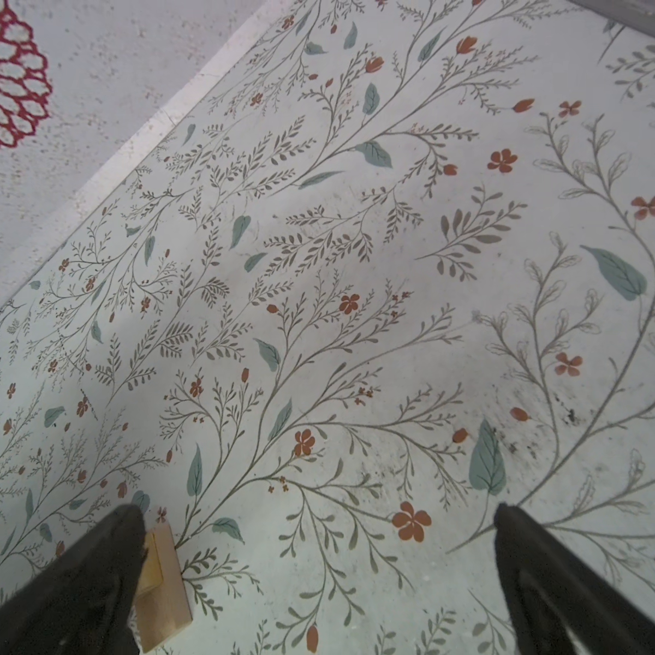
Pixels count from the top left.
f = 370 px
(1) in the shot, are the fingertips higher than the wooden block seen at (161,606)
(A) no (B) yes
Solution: B
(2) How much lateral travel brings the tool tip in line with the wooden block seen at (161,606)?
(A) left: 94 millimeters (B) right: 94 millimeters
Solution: A
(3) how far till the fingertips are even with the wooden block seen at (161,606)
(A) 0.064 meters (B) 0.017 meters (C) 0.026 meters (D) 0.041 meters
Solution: A
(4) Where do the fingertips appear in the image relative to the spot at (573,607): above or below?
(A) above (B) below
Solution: A
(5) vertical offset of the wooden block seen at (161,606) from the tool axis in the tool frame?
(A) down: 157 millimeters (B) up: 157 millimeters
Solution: A
